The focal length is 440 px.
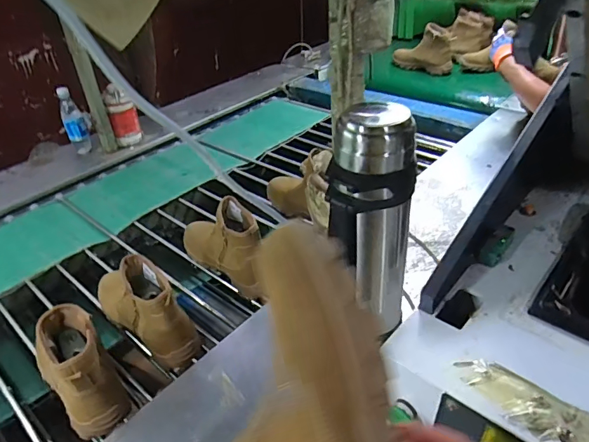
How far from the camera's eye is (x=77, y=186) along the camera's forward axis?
4.317ft

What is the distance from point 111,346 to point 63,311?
25.12 inches

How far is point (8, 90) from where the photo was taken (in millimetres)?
2337

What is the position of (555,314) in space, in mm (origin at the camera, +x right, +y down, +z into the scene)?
(346, 124, 589)

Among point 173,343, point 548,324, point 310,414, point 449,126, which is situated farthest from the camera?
point 449,126

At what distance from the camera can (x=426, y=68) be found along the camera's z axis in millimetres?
1864

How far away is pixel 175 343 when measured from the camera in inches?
29.09

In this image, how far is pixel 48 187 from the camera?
130.2 centimetres

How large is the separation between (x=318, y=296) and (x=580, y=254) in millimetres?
565

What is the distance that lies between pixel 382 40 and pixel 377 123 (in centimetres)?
19.8

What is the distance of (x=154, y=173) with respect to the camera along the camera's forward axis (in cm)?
136.0

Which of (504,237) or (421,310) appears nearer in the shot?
(421,310)

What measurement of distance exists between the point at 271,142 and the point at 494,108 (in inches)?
30.17

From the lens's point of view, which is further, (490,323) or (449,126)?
(449,126)

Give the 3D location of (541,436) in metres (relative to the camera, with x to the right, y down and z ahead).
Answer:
(0.262, 0.229, 0.472)

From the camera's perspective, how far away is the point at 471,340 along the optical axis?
577mm

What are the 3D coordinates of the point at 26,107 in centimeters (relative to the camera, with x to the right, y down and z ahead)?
(-145.6, -62.0, 241.9)

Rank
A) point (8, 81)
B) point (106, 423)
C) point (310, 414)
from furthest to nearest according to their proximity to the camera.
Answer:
1. point (8, 81)
2. point (106, 423)
3. point (310, 414)

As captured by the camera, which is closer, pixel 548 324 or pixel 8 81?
pixel 548 324

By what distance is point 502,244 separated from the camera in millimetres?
699

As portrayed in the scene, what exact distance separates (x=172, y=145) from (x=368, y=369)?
132.9cm

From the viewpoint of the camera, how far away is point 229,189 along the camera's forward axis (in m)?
1.282

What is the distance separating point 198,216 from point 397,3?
66.53 inches
